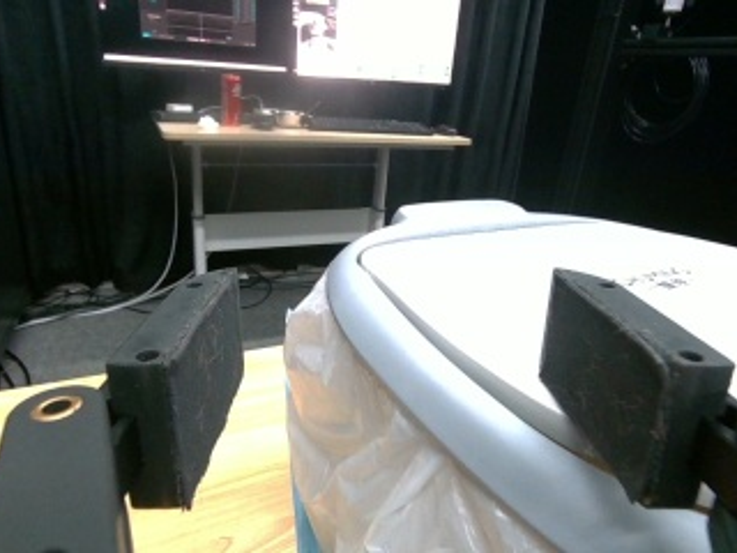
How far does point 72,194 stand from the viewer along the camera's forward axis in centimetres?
181.9

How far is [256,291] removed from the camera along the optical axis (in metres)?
2.119

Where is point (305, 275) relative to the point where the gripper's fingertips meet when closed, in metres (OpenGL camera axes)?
(-0.303, 0.013, -2.216)

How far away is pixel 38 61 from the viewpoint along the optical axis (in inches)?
63.90

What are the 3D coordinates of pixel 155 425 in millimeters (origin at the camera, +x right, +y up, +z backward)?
(-30, -21, -69)

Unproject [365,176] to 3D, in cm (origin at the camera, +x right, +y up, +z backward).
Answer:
(-1.7, 41.8, -209.6)

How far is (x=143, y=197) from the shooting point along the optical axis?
74.00 inches

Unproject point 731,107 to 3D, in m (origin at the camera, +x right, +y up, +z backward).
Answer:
(0.893, 0.418, -1.266)

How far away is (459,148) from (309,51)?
0.933 m

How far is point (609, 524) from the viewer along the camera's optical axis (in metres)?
0.087

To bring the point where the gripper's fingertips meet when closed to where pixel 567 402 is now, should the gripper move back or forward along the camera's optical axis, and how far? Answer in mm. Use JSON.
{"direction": "back", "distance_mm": 20}

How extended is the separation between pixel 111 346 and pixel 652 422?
181.8cm

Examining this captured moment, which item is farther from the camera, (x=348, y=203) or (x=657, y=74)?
(x=348, y=203)

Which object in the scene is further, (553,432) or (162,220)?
(162,220)

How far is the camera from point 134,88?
1741 mm

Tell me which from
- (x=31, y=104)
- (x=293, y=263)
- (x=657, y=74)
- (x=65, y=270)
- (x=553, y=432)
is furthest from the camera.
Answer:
(x=293, y=263)

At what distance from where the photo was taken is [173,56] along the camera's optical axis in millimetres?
1589

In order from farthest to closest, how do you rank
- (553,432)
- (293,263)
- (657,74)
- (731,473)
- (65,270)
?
(293,263)
(65,270)
(657,74)
(553,432)
(731,473)

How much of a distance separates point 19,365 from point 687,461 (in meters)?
1.812

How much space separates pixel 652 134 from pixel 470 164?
42.89 inches

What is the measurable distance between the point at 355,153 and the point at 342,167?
79 mm

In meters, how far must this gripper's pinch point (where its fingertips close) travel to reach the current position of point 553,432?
0.042

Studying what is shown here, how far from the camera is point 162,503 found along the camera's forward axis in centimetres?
7.2

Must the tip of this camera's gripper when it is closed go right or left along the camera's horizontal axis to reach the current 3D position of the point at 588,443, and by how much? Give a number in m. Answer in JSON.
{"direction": "right", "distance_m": 0.036}

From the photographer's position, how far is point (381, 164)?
6.636 ft

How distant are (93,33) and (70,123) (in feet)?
1.126

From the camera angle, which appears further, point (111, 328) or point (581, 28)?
point (111, 328)
